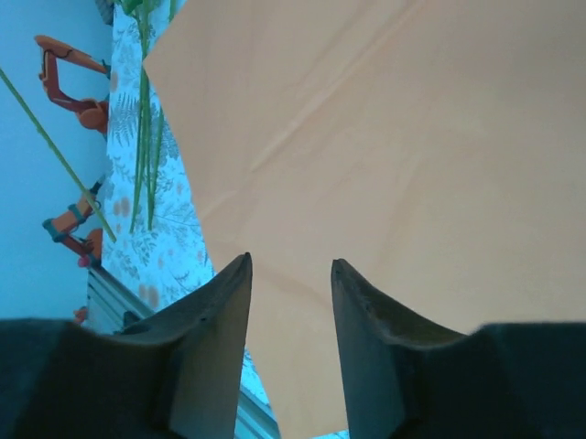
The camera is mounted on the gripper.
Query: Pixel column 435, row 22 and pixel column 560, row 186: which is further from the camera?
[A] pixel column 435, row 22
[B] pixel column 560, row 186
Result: [A]
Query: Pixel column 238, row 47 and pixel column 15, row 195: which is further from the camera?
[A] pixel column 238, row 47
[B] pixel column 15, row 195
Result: [B]
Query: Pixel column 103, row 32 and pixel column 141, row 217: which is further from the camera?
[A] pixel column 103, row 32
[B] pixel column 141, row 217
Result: [A]
